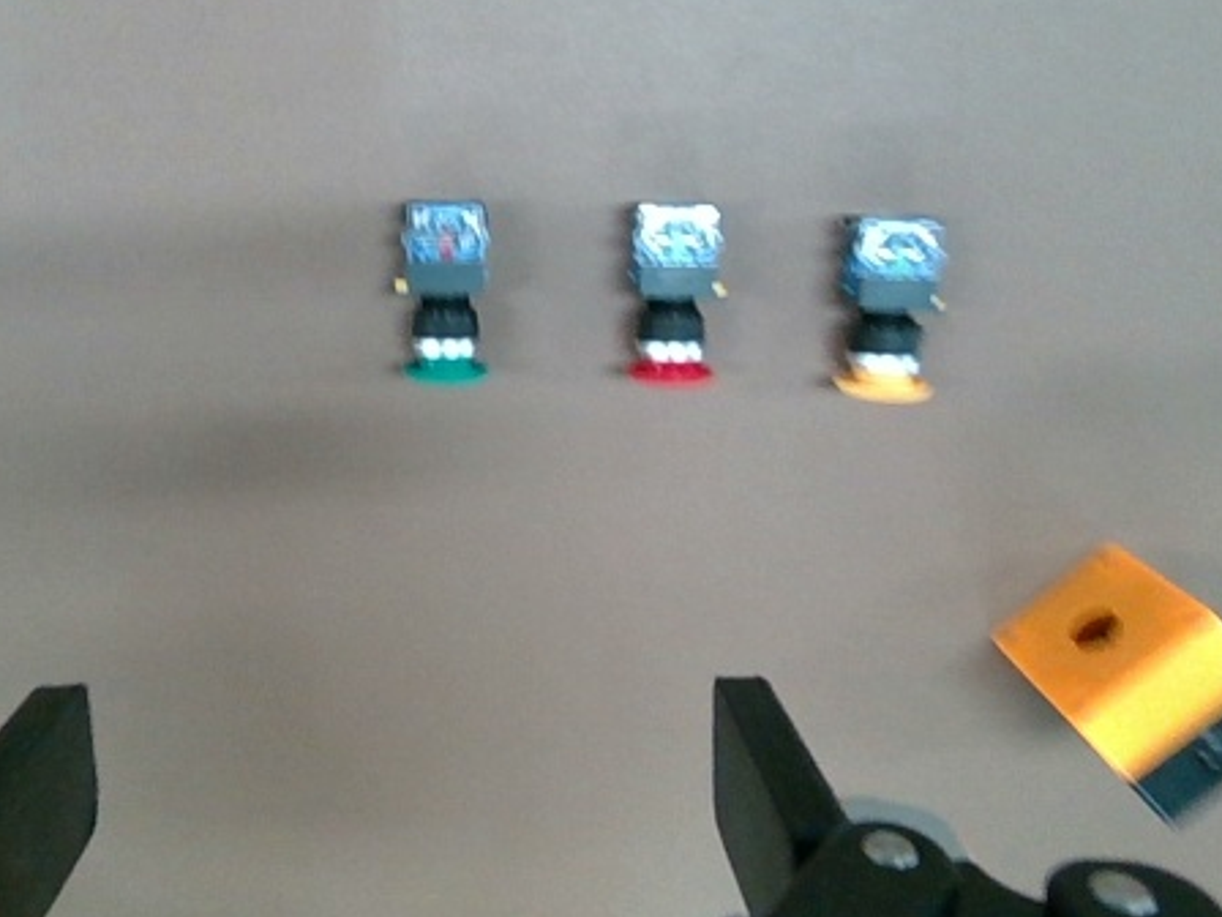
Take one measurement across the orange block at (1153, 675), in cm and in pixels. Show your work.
True size ≈ 7.1 cm
Edges: (1087, 739), (1216, 614)
Size in the image = sqrt((1216 - 1087)^2 + (739 - 614)^2) = 180 px
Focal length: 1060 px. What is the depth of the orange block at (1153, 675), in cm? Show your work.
Depth = focal length * true size / size in the image = 1060 * 7.1 / 180 = 41.8 cm
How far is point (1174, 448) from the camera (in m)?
0.475
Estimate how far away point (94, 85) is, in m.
0.456
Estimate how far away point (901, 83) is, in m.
0.447
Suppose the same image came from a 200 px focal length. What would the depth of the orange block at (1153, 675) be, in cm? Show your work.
Depth = focal length * true size / size in the image = 200 * 7.1 / 180 = 7.9 cm
